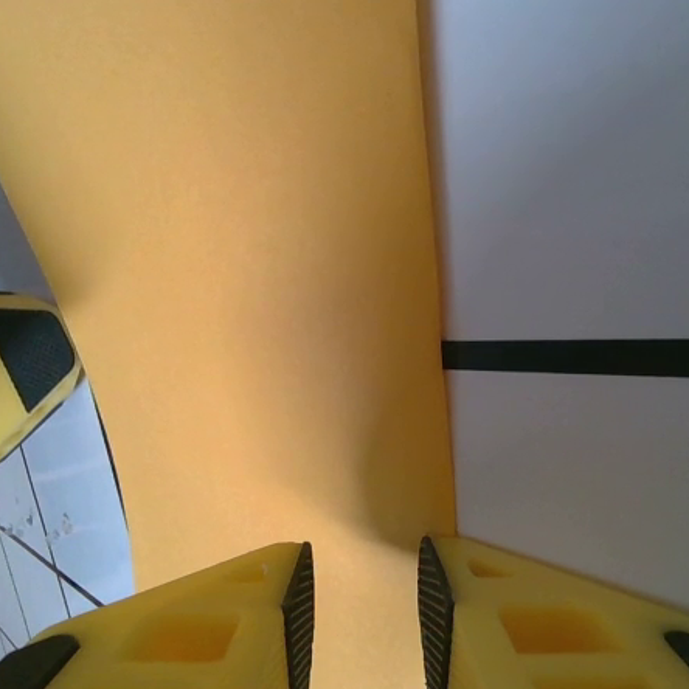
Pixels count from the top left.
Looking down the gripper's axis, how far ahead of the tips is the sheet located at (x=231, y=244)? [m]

0.022 metres ahead.

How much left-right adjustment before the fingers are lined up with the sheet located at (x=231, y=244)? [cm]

2.1 centimetres to the left, more or less.

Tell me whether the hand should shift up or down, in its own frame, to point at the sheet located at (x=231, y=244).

Move up.

